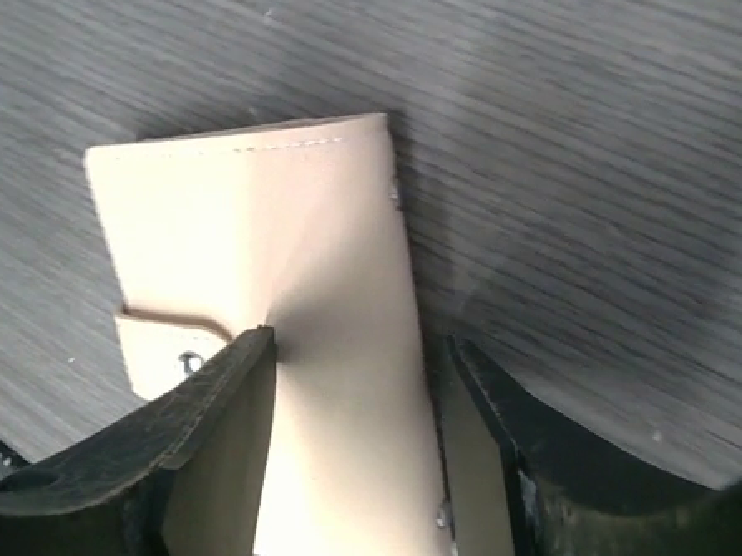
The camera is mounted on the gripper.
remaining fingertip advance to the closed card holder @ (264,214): 16 mm
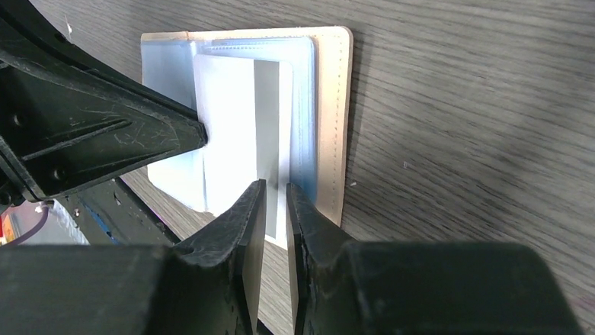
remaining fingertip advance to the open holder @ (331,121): 12 mm
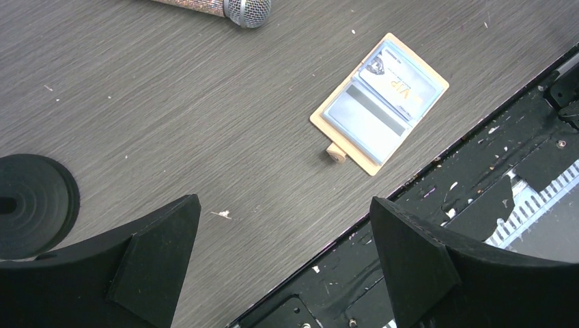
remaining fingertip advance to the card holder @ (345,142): 164 mm
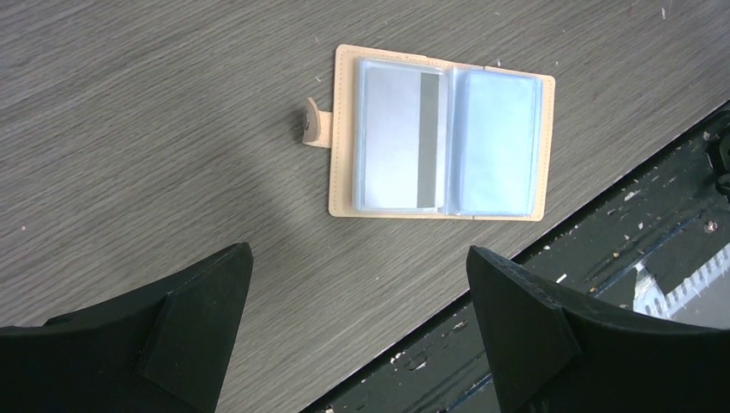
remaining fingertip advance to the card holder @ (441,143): 106 mm
